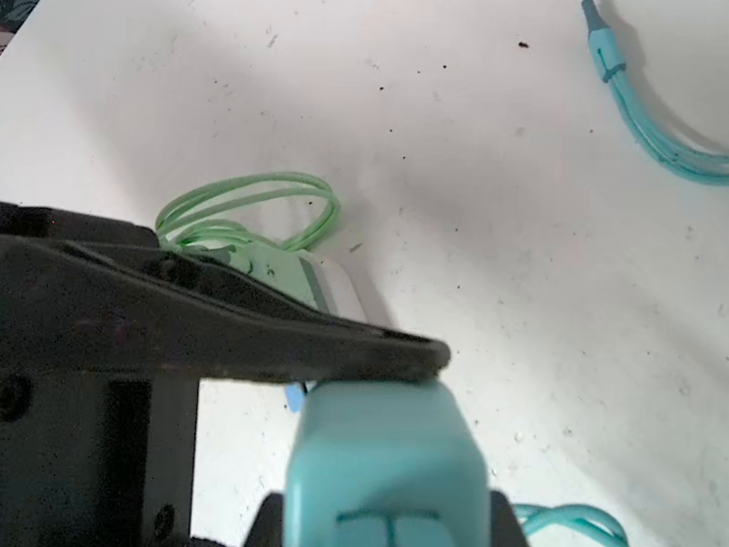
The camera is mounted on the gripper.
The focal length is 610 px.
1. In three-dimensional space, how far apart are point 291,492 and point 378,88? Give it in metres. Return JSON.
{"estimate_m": 0.299}
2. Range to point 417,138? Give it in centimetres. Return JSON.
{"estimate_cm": 33.4}
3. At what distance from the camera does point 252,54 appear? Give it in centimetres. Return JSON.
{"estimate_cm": 40.8}
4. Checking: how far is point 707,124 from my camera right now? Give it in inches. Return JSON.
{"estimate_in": 10.4}
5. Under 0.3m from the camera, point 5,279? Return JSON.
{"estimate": true}
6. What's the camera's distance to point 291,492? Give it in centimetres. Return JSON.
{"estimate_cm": 8.3}
